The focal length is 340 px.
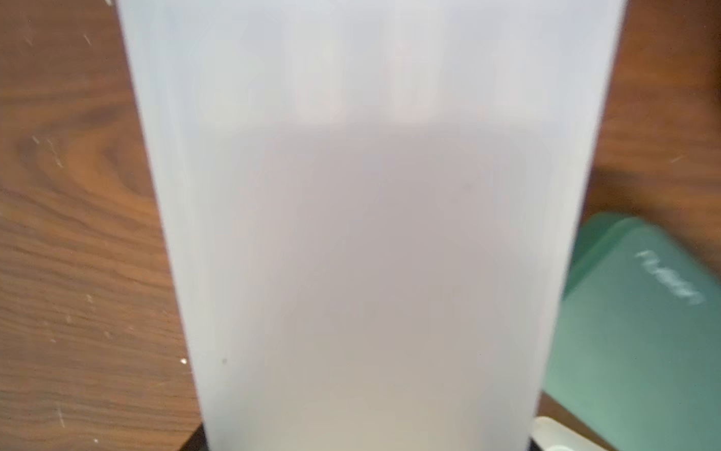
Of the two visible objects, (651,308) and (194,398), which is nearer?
(651,308)

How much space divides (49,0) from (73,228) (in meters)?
0.099

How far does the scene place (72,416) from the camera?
0.673ft

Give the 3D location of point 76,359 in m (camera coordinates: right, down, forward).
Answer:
(-0.160, 0.070, 0.195)

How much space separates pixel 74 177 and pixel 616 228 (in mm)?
241

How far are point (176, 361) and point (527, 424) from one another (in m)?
0.178

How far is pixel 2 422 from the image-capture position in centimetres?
21.3

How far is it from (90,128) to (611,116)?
0.232m

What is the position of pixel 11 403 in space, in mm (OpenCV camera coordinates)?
(-210, 99, 208)

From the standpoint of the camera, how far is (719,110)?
0.134 meters

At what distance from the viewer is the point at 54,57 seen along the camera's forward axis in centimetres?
15.6

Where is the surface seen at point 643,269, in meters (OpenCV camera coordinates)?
(0.104, 0.015, 0.126)

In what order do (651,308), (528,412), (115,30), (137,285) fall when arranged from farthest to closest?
(137,285) > (115,30) > (651,308) > (528,412)

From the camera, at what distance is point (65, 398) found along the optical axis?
0.203 meters

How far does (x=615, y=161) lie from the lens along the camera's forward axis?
0.466 ft

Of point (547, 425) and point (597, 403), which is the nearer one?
point (597, 403)

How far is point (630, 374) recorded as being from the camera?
0.137 meters

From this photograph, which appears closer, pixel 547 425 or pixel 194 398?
pixel 547 425

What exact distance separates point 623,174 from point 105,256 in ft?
0.809

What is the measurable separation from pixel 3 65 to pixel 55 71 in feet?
0.088

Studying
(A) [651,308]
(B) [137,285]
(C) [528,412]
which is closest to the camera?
(C) [528,412]

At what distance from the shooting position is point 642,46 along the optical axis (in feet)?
0.430

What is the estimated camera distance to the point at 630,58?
0.434ft
